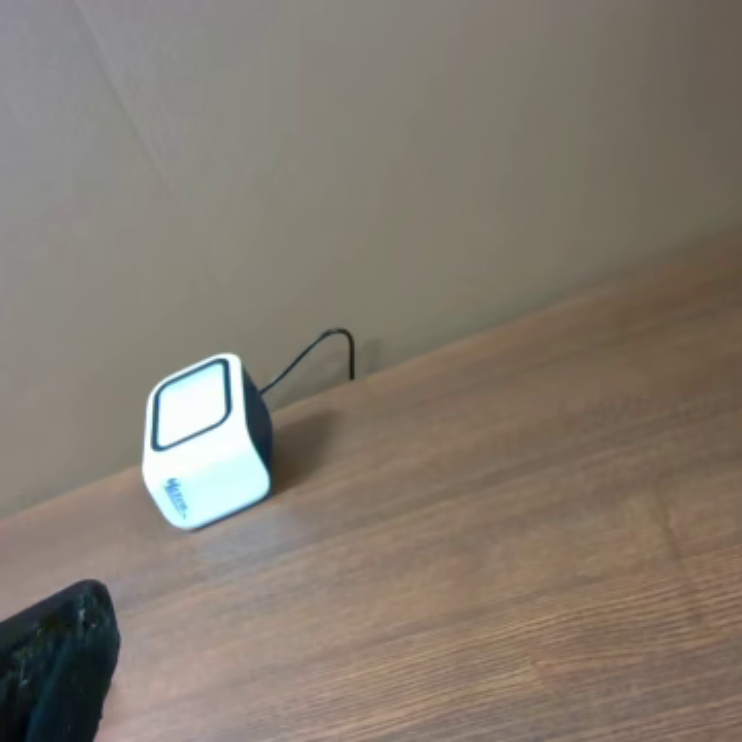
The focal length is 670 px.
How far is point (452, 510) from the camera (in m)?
0.42
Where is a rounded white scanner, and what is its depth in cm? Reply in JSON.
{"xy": [209, 419], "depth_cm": 52.0}
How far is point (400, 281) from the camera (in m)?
0.63
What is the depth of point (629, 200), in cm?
59.7
